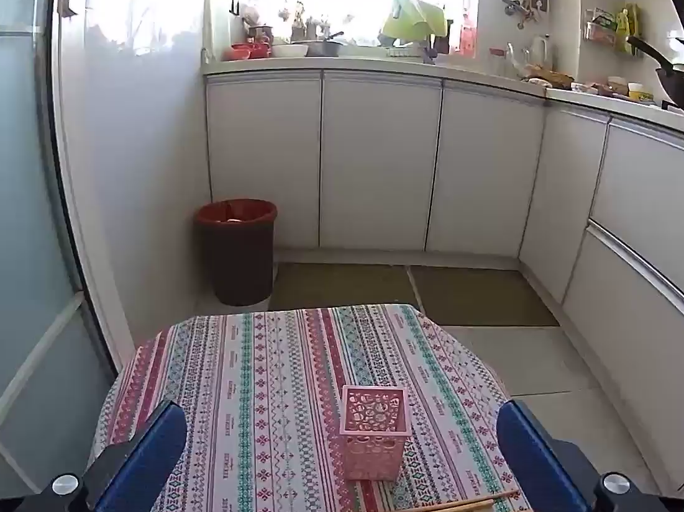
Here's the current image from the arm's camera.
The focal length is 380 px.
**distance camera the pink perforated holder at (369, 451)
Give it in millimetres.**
I'd estimate 407 mm.

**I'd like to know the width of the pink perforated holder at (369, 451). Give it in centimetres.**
It's about 7.7 cm across.

